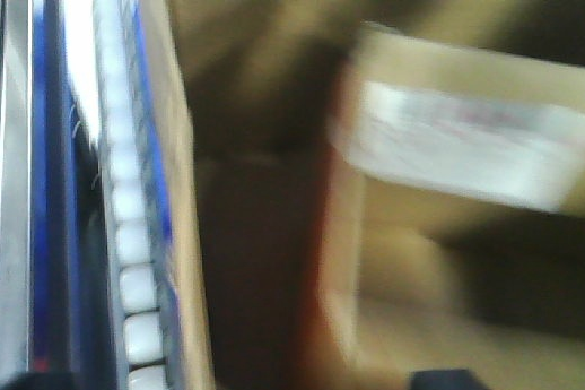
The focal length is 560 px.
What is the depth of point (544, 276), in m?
0.378
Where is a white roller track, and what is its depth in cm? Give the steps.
Location: (134, 304)
Endpoints: (118, 273), (156, 269)
Span in pixels = √((156 − 118)² + (273 − 269)²) = 38 px
Physical span ≈ 2.5 cm
Depth = focal length × physical span ÷ span in pixels = 560 × 2.5 ÷ 38 = 36.8 cm
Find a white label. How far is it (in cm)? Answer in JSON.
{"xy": [455, 136], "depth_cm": 22.6}
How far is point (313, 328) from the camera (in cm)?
22.9
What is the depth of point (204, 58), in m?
0.331
